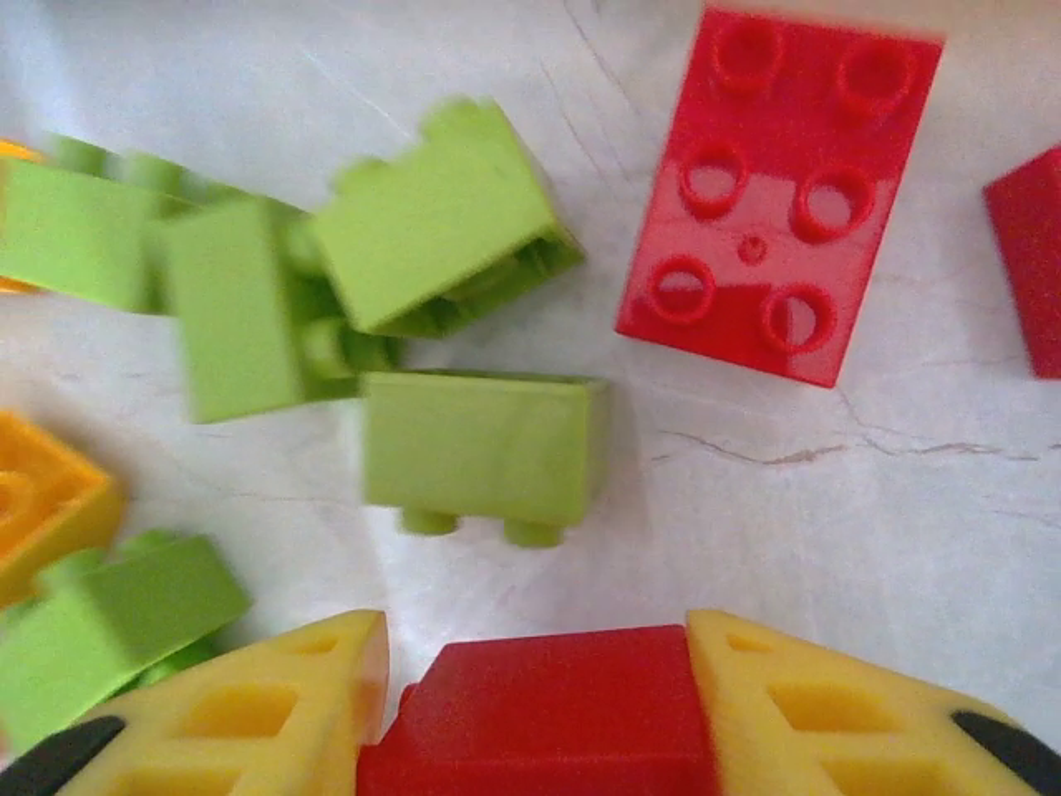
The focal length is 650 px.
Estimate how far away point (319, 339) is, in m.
0.097
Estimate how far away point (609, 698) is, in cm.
8.0
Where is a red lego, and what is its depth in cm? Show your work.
Location: (798, 115)
Edge pixels: (664, 154), (885, 218)
Span in the image = sqrt((885 - 664)^2 + (218 - 154)^2) = 230 px
Physical span: about 3.1 cm
Distance = focal length * physical span / span in the image = 650 * 3.1 / 230 = 8.8 cm
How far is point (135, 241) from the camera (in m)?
0.100
